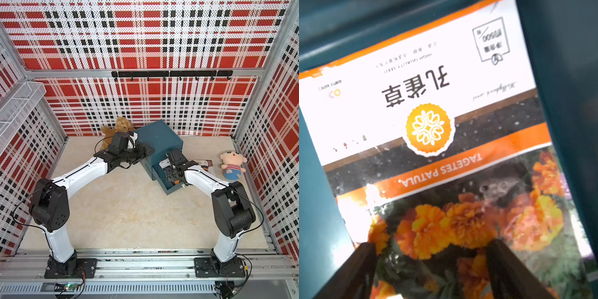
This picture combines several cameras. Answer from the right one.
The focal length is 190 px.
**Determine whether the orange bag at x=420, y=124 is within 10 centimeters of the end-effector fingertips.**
yes

